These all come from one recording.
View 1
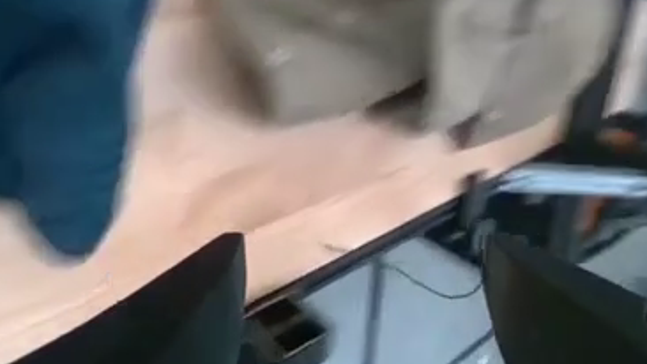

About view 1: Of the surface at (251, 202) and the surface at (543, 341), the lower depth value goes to the surface at (543, 341).
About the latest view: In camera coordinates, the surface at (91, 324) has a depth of 69mm.
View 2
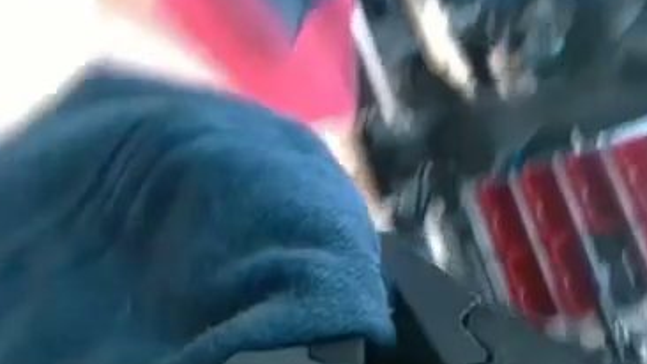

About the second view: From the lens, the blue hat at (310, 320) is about 70mm away.
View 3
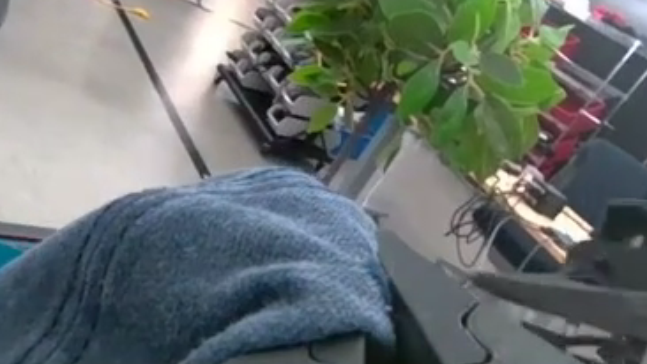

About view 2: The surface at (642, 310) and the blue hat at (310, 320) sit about 4630mm from each other.
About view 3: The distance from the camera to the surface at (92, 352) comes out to 91mm.
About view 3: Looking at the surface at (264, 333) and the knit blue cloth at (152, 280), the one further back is the knit blue cloth at (152, 280).
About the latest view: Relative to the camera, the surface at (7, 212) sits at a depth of 1843mm.
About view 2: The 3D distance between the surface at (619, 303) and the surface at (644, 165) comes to 1018mm.
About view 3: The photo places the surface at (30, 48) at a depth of 2814mm.
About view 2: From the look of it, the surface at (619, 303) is 4081mm from the camera.
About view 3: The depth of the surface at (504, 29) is 358mm.
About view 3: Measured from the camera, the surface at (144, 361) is 84mm away.
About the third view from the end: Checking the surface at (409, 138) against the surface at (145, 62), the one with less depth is the surface at (145, 62).
